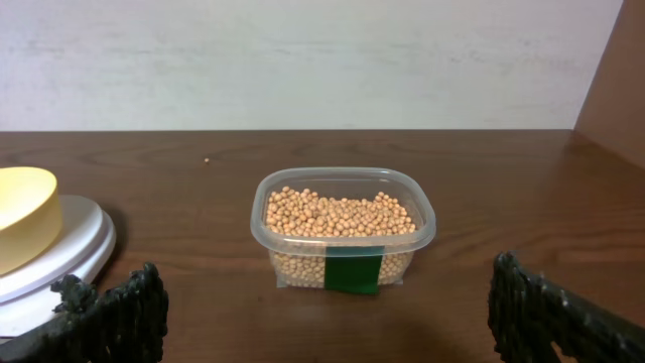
Prompt: Say whether the arm needs to shift left or right to align with the pale yellow-green bowl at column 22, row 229.
Response: Left.

Prompt: Say whether the arm needs to shift left or right to align with the white scale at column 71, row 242.
Response: Left.

Prompt: What is the remaining forward travel for the fingers to reach the pale yellow-green bowl?
Response: 13.8 cm.

